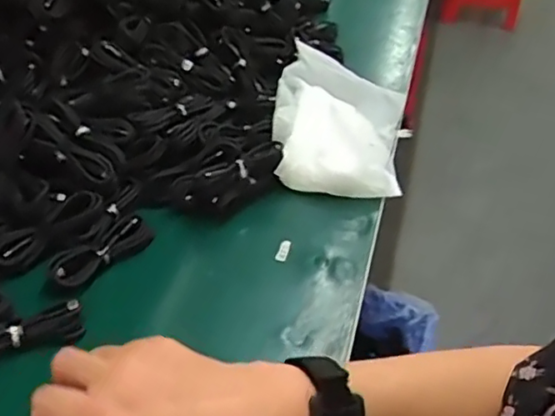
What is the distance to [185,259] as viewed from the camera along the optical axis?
59.2 centimetres

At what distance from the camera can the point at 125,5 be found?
73.1 centimetres

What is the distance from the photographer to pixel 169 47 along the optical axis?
742 millimetres

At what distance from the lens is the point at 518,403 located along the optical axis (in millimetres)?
362

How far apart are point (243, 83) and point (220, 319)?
36.1cm

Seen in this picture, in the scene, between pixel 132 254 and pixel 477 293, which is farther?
pixel 477 293

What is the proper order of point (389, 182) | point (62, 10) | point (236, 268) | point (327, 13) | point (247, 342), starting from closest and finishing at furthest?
point (247, 342) → point (236, 268) → point (389, 182) → point (62, 10) → point (327, 13)

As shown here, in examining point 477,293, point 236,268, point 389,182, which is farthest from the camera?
point 477,293

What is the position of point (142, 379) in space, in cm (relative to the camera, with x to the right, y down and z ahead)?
(-7.5, 9.5, 34.6)

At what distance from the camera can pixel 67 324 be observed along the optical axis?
20.05 inches

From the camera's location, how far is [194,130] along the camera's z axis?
26.29 inches

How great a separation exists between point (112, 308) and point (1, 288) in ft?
0.324

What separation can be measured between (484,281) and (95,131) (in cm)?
163.5

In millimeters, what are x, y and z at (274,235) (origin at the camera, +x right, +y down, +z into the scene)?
(-3, 28, 631)

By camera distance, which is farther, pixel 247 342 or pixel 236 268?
pixel 236 268

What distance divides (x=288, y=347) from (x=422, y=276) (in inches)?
68.21

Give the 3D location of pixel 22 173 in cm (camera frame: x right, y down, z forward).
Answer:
(-24.1, -3.2, 59.4)

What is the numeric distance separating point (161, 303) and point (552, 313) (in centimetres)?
180.2

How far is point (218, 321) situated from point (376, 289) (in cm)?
75.5

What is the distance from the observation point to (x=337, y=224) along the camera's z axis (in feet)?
2.163

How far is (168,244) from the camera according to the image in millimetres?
601

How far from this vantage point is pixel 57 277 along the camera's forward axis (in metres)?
0.559

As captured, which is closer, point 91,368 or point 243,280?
point 91,368
